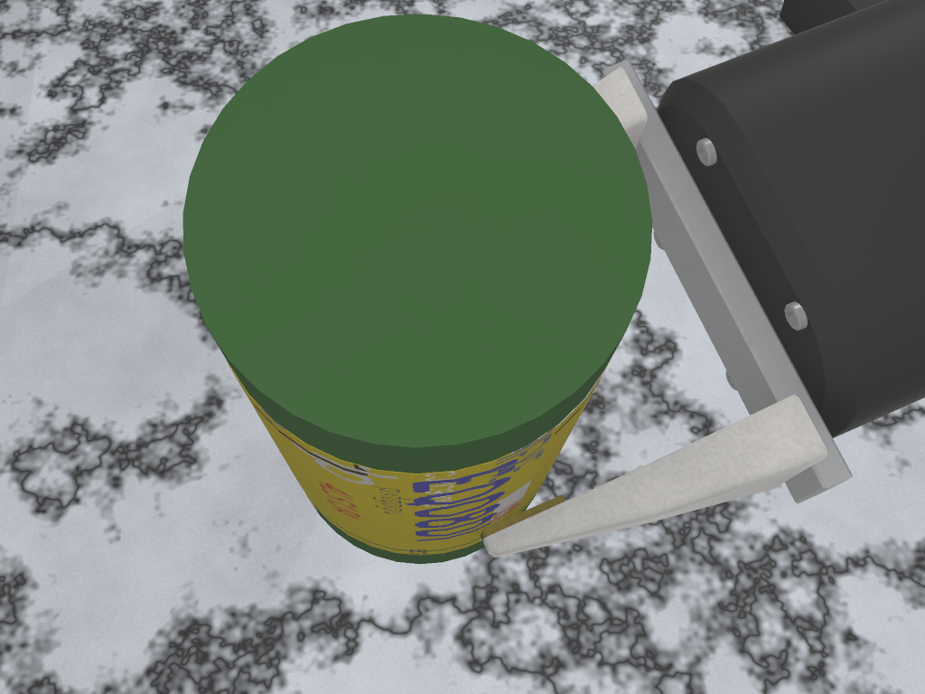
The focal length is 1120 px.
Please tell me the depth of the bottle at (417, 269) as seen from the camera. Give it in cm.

12.8 centimeters

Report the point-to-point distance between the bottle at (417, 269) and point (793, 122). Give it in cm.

9.9 centimeters

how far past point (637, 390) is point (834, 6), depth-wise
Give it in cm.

7.1 centimeters

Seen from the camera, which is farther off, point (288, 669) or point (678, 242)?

point (288, 669)

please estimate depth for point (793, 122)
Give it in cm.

19.8 centimeters

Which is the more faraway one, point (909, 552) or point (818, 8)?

point (818, 8)

